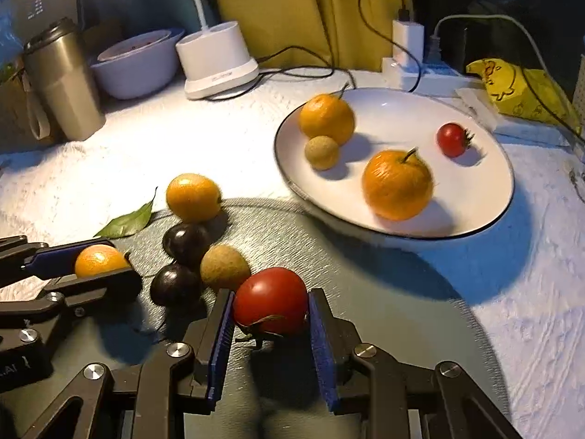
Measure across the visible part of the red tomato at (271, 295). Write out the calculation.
Actual size ≈ 2.7 cm
Opposite edges: (266, 331), (276, 267)
Size in the image = sqrt((276 - 266)^2 + (331 - 267)^2) = 65 px
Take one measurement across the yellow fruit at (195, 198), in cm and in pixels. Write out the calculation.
Actual size ≈ 3.5 cm
Opposite edges: (166, 198), (221, 198)
Size in the image = 221 - 166 = 55 px
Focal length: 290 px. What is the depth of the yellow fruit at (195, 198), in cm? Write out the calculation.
Depth = focal length * actual size / size in the image = 290 * 3.5 / 55 = 18.5 cm
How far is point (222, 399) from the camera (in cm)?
11.4
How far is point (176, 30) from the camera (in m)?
0.352
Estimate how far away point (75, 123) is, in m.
0.297
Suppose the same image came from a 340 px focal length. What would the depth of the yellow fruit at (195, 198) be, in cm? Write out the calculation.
Depth = focal length * actual size / size in the image = 340 * 3.5 / 55 = 21.6 cm
